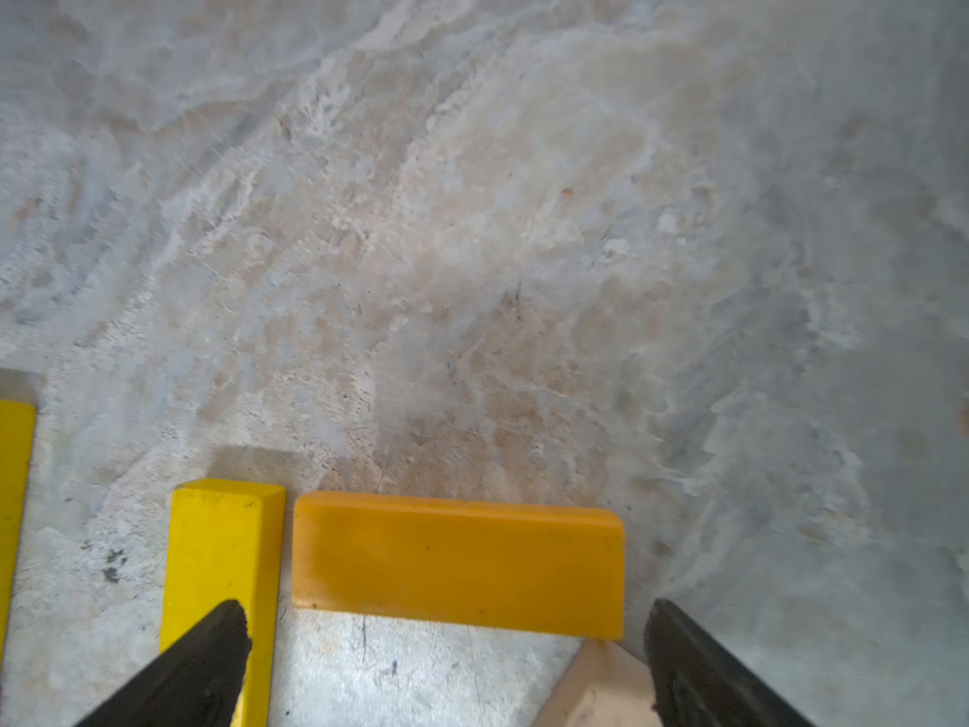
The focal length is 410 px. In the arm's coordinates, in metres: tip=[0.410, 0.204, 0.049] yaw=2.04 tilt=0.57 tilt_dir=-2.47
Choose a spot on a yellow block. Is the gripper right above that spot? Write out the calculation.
Yellow block: pixel (479, 564)
Going straight down, the gripper lands at: (450, 588)
Gap right in the image ≈ 0.008 m
Gap up in the image ≈ 0.007 m
Image right, in the arm's axes = (cos(yaw), sin(yaw)) = (cos(2.04), sin(2.04)) = (-0.452, 0.892)
Image up, in the arm's axes = (-sin(yaw), cos(yaw)) = (-0.892, -0.452)
Move = gap right × image right + gap up × image up = 0.008 × (-0.452, 0.892) + 0.007 × (-0.892, -0.452) = (-0.010, 0.004) m
Goal = tip + move = (0.410, 0.204) + (-0.010, 0.004) = (0.400, 0.208) m
Distance to move = √((-0.010)² + 0.004²) = 0.011 m
Lined up (within 0.02 m)? 0.011 < 0.02, so yes
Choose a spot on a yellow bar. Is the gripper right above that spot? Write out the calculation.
Yellow bar: pixel (224, 543)
Going straight down, the gripper lands at: (450, 588)
Gap right in the image ≈ -0.066 m
Gap up in the image ≈ 0.009 m
Image right, in the arm's axes = (cos(yaw), sin(yaw)) = (cos(2.04), sin(2.04)) = (-0.452, 0.892)
Image up, in the arm's axes = (-sin(yaw), cos(yaw)) = (-0.892, -0.452)
Move = gap right × image right + gap up × image up = -0.066 × (-0.452, 0.892) + 0.009 × (-0.892, -0.452) = (0.022, -0.063) m
Goal = tip + move = (0.410, 0.204) + (0.022, -0.063) = (0.432, 0.141) m
Distance to move = √(0.022² + (-0.063)²) = 0.067 m
Lined up (within 0.02 m)? 0.067 ≥ 0.02, so no
